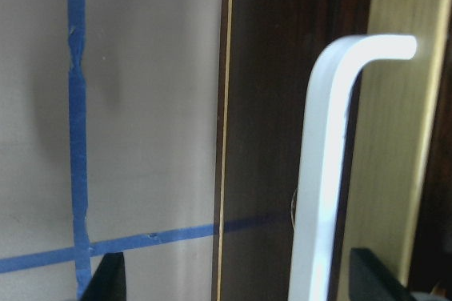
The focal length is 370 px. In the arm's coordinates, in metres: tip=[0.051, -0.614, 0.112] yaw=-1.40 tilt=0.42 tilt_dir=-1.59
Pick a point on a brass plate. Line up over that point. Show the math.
Brass plate: at (403, 131)
Going straight down, the gripper lands at: (158, 177)
Gap right in the picture ~ 0.040 m
Gap up in the picture ~ 0.060 m
Picture right, in the arm's axes = (cos(yaw), sin(yaw)) = (cos(-1.40), sin(-1.40)) = (0.170, -0.985)
Picture up, in the arm's axes = (-sin(yaw), cos(yaw)) = (0.985, 0.170)
Move = gap right * picture right + gap up * picture up = 0.040 * (0.170, -0.985) + 0.060 * (0.985, 0.170) = (0.066, -0.029) m
New position = tip + move = (0.051, -0.614) + (0.066, -0.029) = (0.117, -0.643) m
Distance to move = sqrt(0.066**2 + (-0.029)**2) = 0.072 m
Lined up before the move (within 0.02 m)? 0.072 >= 0.02, so no
